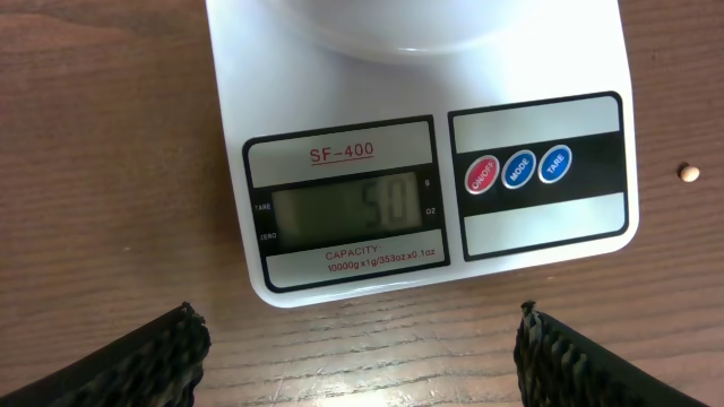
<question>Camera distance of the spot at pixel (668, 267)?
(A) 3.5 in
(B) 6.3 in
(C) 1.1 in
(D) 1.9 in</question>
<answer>B</answer>
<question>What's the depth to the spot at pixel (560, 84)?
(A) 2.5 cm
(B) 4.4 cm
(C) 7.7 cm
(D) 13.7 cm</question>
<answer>D</answer>
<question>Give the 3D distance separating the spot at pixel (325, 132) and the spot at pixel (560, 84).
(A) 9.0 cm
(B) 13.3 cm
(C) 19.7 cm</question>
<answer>A</answer>
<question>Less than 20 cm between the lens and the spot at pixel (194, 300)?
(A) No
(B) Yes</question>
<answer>B</answer>
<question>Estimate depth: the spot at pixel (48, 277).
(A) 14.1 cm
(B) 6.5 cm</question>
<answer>A</answer>
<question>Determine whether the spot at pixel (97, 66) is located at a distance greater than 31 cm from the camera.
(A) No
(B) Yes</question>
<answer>A</answer>
